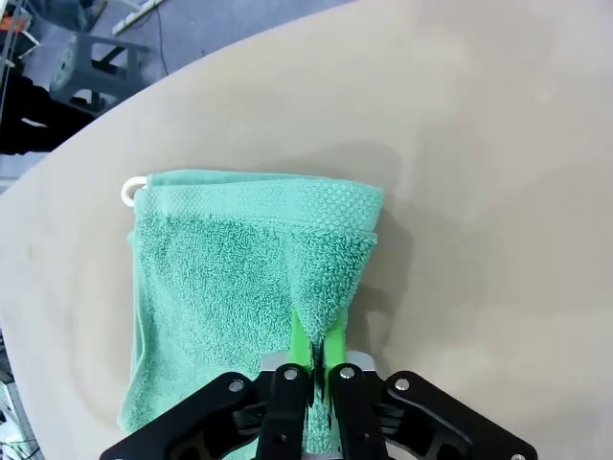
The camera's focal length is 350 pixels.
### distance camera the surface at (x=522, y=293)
14.0 centimeters

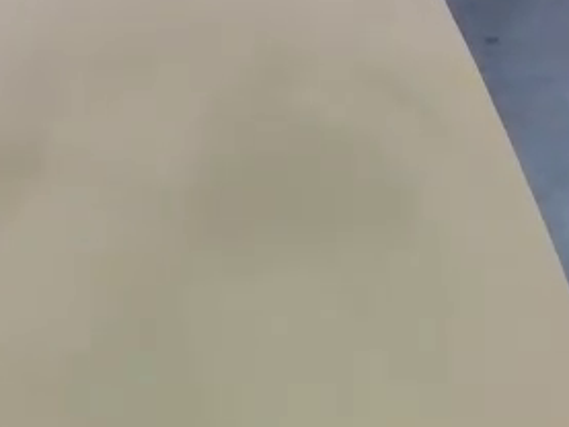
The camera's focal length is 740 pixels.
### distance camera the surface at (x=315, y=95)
81.7 centimeters

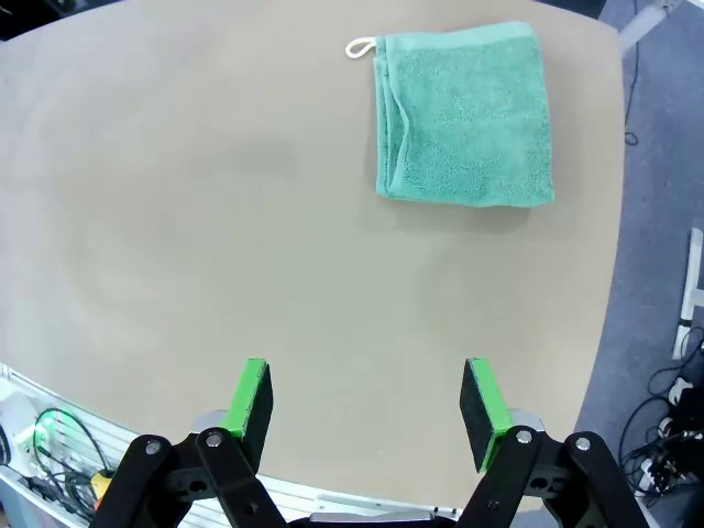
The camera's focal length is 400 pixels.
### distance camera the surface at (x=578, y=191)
36.4 centimeters

